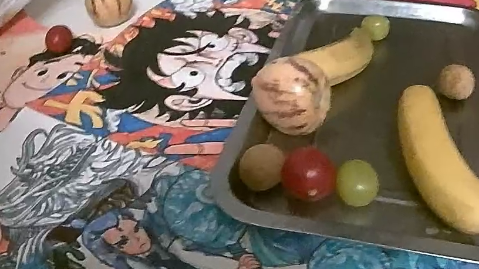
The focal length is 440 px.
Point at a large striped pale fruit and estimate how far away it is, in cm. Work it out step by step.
Position in the image: (292, 96)
Opposite edges: (264, 66), (322, 123)
Span in the image = √((322 − 264)² + (123 − 66)²) = 81 px
True span ≈ 5.3 cm
Distance = focal length × true span / span in the image = 440 × 5.3 / 81 = 28.8 cm
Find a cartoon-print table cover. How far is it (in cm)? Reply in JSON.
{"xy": [129, 235], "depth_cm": 24.6}
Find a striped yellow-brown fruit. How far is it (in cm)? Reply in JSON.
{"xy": [110, 1], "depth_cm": 41.7}
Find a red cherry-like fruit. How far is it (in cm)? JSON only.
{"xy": [58, 39], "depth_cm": 40.6}
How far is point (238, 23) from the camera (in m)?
0.430
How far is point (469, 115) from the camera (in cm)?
29.2
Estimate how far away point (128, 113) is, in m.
0.333
